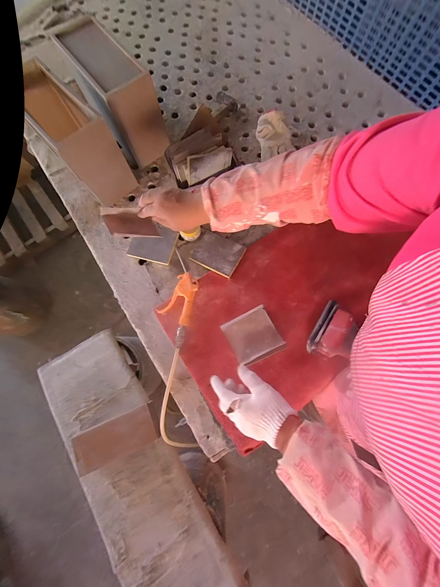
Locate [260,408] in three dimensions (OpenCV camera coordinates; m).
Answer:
(0.067, 0.189, 0.341)

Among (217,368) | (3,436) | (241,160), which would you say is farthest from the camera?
(3,436)

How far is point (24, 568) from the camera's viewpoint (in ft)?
3.205

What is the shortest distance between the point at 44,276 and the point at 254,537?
191.4cm

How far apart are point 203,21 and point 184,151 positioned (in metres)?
0.770

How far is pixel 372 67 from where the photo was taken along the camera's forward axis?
2.352 ft

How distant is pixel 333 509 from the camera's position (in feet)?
0.849

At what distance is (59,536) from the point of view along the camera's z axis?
1083mm

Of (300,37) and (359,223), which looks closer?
(359,223)

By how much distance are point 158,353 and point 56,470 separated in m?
1.271

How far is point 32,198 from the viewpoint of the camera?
1357mm

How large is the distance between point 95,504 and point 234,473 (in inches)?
25.66

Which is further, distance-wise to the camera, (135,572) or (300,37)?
(300,37)

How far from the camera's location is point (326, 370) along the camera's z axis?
0.490m

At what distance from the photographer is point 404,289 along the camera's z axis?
0.758 feet

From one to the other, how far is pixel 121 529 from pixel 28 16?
1943mm

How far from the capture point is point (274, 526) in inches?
41.59

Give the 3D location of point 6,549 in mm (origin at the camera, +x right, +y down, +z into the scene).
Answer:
(-1012, 1212, 980)

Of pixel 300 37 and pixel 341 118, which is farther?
pixel 300 37

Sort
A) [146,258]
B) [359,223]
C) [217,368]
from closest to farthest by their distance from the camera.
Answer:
[359,223], [217,368], [146,258]

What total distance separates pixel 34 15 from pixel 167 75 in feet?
2.064

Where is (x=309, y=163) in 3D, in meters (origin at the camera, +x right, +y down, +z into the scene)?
(0.126, -0.182, 0.290)

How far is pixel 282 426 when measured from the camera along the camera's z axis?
328 mm
